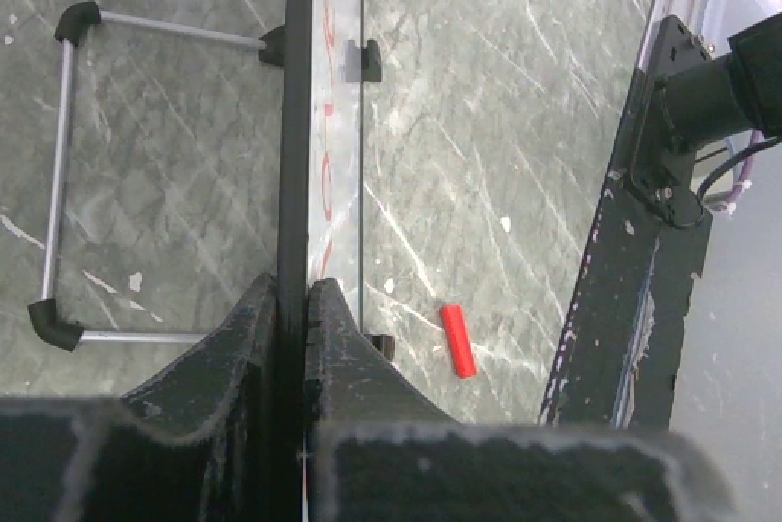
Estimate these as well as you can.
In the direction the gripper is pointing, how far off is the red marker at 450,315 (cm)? 11.3
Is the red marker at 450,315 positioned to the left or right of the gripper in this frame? right
